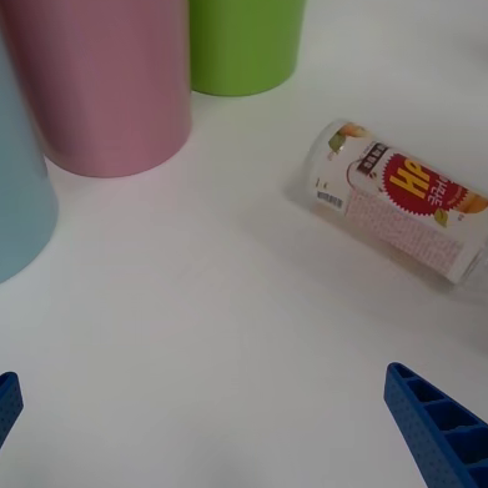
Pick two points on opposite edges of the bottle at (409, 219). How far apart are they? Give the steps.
True size: about 5.9 cm
Endpoints: (396, 247), (435, 170)
Apparent size = sqrt((435 - 396)^2 + (247 - 170)^2) = 86 px
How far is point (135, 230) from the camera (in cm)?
37.6
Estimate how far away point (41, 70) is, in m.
0.329
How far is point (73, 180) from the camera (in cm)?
41.0
